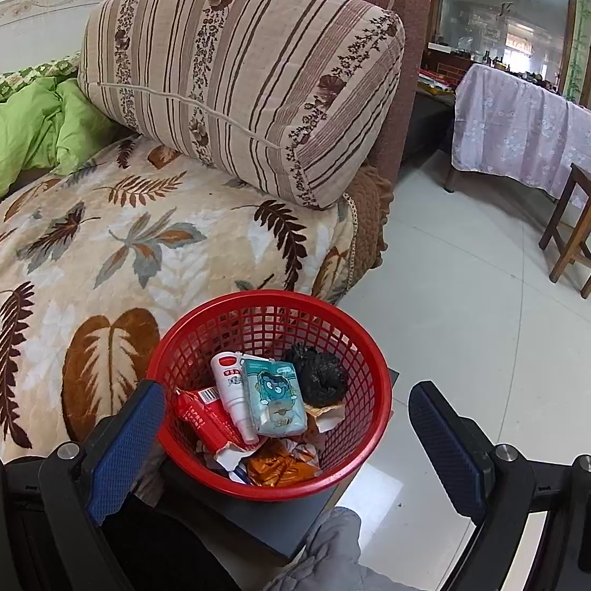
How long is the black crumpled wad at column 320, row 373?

around 75 millimeters

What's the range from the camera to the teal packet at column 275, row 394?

around 296 millimeters

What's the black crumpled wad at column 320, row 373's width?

around 48 millimeters

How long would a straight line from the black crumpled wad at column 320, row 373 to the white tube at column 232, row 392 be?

around 88 millimeters

